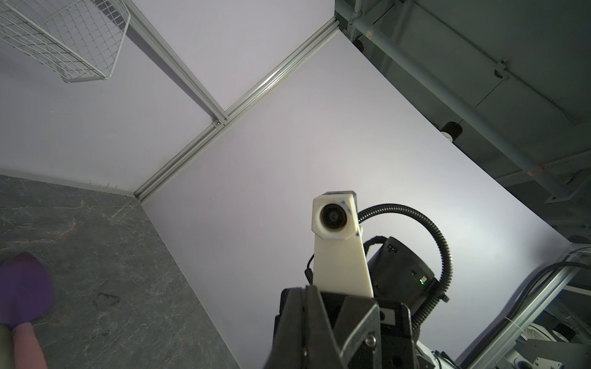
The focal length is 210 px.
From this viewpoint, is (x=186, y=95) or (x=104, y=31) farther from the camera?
(x=186, y=95)

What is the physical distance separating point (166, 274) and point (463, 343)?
0.875 m

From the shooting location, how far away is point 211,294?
66.4 cm

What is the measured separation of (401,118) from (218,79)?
62.5cm

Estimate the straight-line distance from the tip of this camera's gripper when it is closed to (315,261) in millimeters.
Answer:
75

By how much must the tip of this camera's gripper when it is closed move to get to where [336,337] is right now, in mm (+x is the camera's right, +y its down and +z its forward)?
(20, 26, 15)

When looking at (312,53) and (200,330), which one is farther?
(312,53)

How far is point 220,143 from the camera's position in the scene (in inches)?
30.18

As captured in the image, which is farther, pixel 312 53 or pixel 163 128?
pixel 312 53

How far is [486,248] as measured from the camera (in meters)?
0.648

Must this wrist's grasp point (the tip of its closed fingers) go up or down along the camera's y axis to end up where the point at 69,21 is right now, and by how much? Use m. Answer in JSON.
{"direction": "up", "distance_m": 0.295}

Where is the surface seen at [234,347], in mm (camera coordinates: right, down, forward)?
(-191, 455, 609)

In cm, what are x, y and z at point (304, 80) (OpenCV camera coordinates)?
(2.0, -36.0, 79.0)

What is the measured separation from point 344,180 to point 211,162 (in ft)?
1.580

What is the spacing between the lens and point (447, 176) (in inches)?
27.27

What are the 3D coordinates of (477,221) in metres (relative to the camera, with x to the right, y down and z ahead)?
(0.571, 0.120, 0.663)

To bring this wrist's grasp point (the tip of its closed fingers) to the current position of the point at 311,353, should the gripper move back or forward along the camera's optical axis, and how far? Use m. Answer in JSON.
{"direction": "back", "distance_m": 0.034}

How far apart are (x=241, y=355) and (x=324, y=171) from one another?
59.3cm

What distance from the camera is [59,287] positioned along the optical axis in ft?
1.165

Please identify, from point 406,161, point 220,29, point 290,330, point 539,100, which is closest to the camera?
point 290,330

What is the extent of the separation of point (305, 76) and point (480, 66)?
2.587 metres

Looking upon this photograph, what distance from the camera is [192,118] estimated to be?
2.230ft

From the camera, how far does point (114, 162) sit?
0.594m

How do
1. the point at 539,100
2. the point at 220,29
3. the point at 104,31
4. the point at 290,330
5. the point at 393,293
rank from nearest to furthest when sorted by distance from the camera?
1. the point at 290,330
2. the point at 393,293
3. the point at 104,31
4. the point at 220,29
5. the point at 539,100

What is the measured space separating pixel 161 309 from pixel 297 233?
397 millimetres

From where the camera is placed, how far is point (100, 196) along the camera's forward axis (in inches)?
22.25

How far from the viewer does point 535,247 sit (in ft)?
2.095
